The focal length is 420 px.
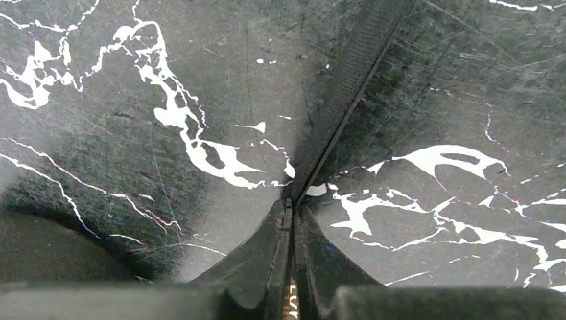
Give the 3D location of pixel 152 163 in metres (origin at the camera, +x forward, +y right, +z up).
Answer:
(0.154, -0.048, -0.001)

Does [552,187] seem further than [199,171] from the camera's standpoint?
No

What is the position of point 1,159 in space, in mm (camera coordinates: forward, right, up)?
(173, -116, 0)

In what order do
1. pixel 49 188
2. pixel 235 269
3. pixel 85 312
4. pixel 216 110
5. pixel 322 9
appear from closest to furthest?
pixel 85 312 < pixel 235 269 < pixel 322 9 < pixel 216 110 < pixel 49 188

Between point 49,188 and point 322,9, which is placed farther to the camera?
point 49,188

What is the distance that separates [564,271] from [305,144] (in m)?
0.100

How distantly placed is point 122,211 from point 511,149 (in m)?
0.147

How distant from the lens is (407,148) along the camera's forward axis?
124 millimetres

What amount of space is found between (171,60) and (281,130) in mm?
39

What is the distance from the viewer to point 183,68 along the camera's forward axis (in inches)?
4.96

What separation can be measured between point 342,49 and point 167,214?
0.100m

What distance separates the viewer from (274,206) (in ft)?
0.447

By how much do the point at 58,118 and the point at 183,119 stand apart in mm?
50

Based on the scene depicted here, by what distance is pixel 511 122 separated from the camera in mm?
110

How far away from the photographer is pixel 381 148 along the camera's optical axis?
0.126 metres

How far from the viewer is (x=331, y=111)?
0.402ft

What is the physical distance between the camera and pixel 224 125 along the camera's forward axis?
0.444ft

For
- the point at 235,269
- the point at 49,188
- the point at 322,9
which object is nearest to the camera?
the point at 235,269

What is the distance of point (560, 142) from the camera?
0.363 feet

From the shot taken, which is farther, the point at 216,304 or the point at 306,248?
the point at 306,248

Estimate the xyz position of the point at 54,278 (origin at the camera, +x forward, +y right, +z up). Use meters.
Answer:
(0.164, -0.089, -0.046)

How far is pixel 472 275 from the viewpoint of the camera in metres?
0.149

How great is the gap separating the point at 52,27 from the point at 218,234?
3.65 inches
